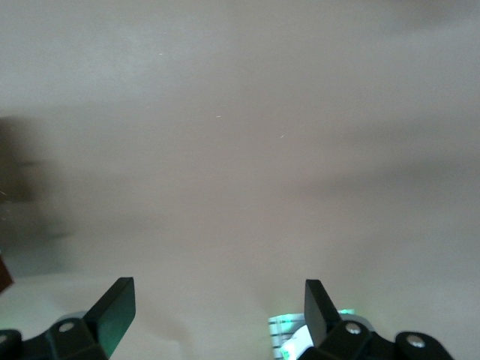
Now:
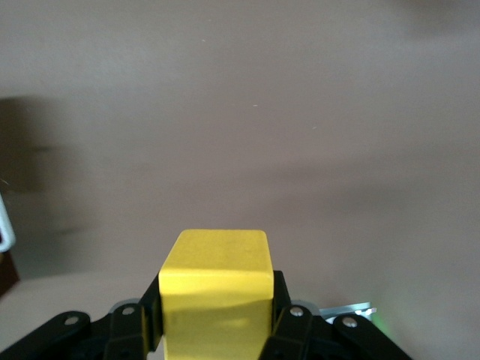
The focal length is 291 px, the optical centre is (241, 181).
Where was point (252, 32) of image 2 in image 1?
[210, 44]
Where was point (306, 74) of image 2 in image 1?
[270, 84]
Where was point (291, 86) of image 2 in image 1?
[255, 97]
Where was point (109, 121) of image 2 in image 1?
[83, 137]
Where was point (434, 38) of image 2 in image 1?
[417, 37]
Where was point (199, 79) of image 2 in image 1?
[162, 94]
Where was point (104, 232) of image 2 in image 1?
[89, 238]
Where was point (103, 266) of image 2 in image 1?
[92, 267]
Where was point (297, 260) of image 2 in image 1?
[272, 270]
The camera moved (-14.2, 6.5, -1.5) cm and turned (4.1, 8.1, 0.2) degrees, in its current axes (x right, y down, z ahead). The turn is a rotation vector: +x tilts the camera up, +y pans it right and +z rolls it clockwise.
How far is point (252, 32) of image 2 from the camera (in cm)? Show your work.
Match in image 1: (210, 44)
Lens distortion: small
With the camera's turn undone = (210, 44) rotated by (-4.1, -8.1, -0.2) degrees = (169, 66)
Shift in x = 169 - 252 = -83 px
Pixels from centre = 169 - 241 = -72 px
Depth = (focal length * move right - pixels from centre * move ahead) / shift = (291 * (-14.2) - (-72) * (-1.5)) / (-83) = (-4132.2 - 108) / (-83) = -4240.2 / (-83) = 51.1 cm
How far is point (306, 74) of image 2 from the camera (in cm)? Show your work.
Match in image 1: (270, 84)
Lens distortion: small
With the camera's turn undone = (270, 84) rotated by (-4.1, -8.1, -0.2) degrees = (228, 107)
Shift in x = 228 - 306 = -78 px
Pixels from centre = 228 - 241 = -13 px
Depth = (focal length * move right - pixels from centre * move ahead) / shift = (291 * (-14.2) - (-13) * (-1.5)) / (-78) = (-4132.2 - 19.5) / (-78) = -4151.7 / (-78) = 53.2 cm
